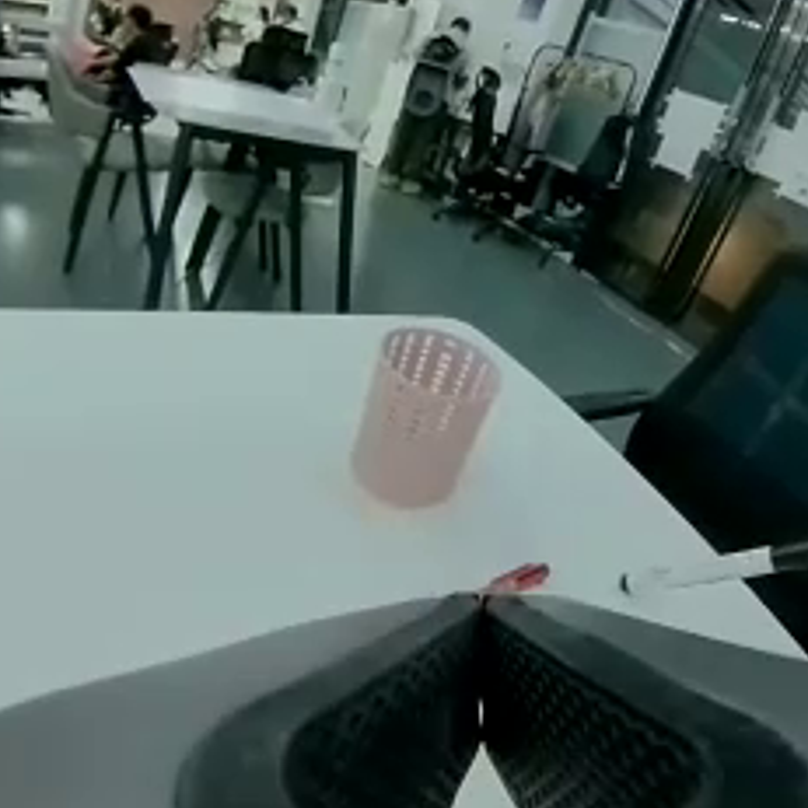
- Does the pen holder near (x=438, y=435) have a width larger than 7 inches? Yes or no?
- no
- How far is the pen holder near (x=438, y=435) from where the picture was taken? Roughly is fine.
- Maybe 35 centimetres.
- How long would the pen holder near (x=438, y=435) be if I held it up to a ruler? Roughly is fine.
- Best guess, 13 centimetres.
